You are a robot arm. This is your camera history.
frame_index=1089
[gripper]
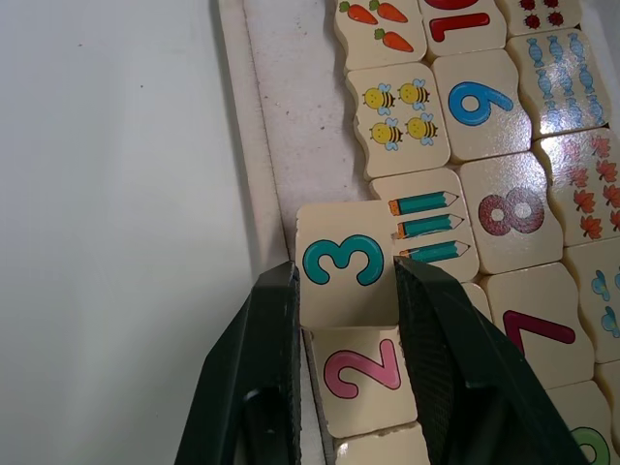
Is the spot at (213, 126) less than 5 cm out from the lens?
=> no
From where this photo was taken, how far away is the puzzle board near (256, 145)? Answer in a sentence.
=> The camera is separated from the puzzle board near (256, 145) by 11.7 cm.
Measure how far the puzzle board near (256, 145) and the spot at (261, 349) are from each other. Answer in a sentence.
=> The puzzle board near (256, 145) and the spot at (261, 349) sit about 7.1 cm from each other.
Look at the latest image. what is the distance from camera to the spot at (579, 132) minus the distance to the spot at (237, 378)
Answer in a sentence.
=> Seen from the camera, the spot at (579, 132) lies further off than the spot at (237, 378) by about 6.2 cm.
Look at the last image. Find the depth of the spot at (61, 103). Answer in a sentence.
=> Measured from the camera, the spot at (61, 103) is 11.7 cm away.
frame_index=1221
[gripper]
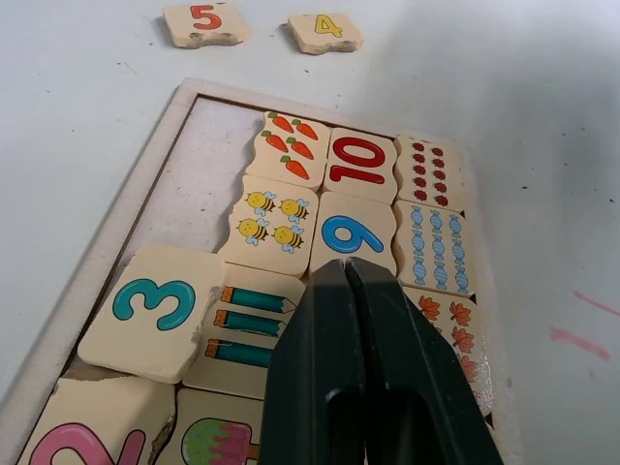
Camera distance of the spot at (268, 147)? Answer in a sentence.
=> The z-distance from the camera to the spot at (268, 147) is 14.4 cm.
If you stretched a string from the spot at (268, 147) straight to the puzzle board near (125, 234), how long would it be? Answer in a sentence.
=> A string stretched from the spot at (268, 147) to the puzzle board near (125, 234) would measure 5.9 cm.
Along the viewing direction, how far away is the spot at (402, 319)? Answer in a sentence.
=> The photo places the spot at (402, 319) at a depth of 7.1 cm.
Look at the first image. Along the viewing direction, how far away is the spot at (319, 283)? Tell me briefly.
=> The depth of the spot at (319, 283) is 9.5 cm.
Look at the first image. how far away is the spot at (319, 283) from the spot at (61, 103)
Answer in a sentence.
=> The direct distance between the spot at (61, 103) and the spot at (319, 283) works out to 9.8 cm.
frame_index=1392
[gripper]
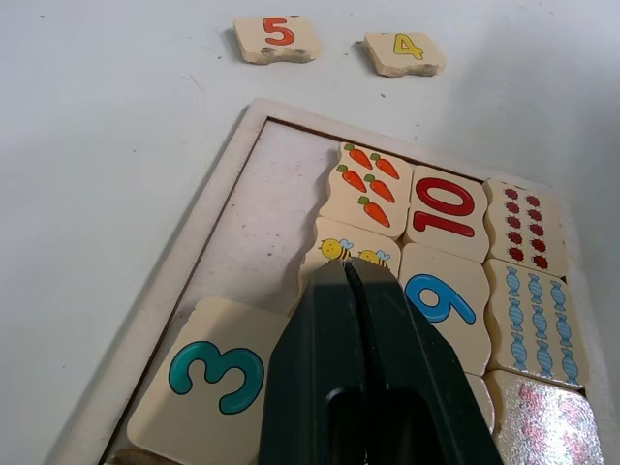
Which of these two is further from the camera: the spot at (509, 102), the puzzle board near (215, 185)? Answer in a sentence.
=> Ranking the spot at (509, 102) and the puzzle board near (215, 185) by depth, the farther comes out as the spot at (509, 102).
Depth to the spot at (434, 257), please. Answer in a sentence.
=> The camera sees the spot at (434, 257) at a depth of 11.7 cm.
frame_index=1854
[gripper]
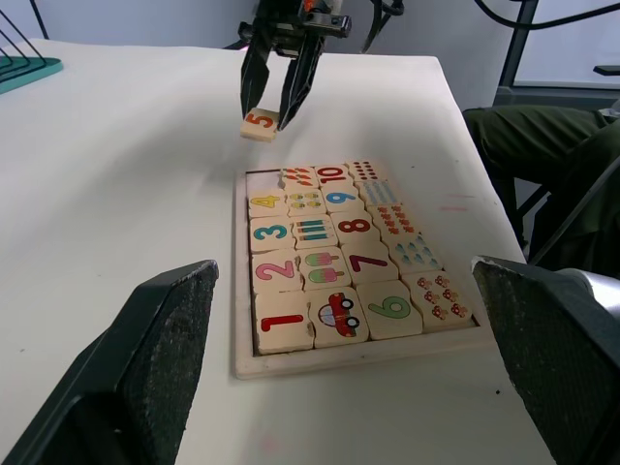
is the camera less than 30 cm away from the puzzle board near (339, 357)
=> yes
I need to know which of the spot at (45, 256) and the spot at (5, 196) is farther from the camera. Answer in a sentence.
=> Comparing the spot at (45, 256) with the spot at (5, 196), the object at greater depth is the spot at (5, 196).
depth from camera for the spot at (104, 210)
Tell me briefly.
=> The spot at (104, 210) sits 27.4 cm from the camera.
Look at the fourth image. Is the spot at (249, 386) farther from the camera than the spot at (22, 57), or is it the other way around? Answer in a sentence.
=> As for the spot at (249, 386) and the spot at (22, 57), the farther away is the spot at (22, 57).
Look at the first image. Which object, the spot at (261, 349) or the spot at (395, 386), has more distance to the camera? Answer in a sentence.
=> Of the spot at (261, 349) and the spot at (395, 386), the one sitting further away is the spot at (395, 386).
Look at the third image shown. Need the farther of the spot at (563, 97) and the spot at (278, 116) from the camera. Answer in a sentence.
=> Comparing the spot at (563, 97) with the spot at (278, 116), the object at greater depth is the spot at (563, 97).
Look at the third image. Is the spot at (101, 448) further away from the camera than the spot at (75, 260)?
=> no
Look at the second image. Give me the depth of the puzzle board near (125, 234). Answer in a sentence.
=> The camera is separated from the puzzle board near (125, 234) by 11.5 cm.
